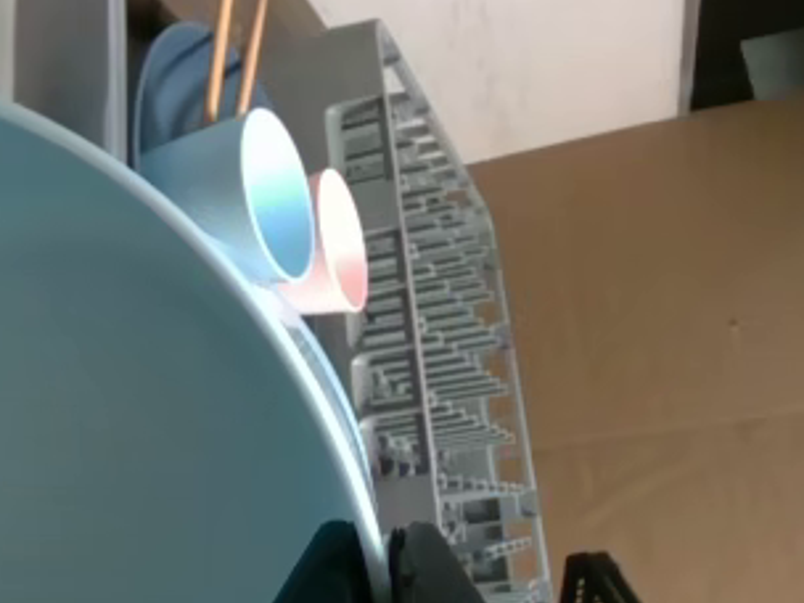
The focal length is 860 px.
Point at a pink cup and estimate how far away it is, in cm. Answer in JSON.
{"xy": [329, 289], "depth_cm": 43.1}
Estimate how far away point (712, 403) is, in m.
1.063
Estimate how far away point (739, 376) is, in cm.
105.9
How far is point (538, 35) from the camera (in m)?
0.907
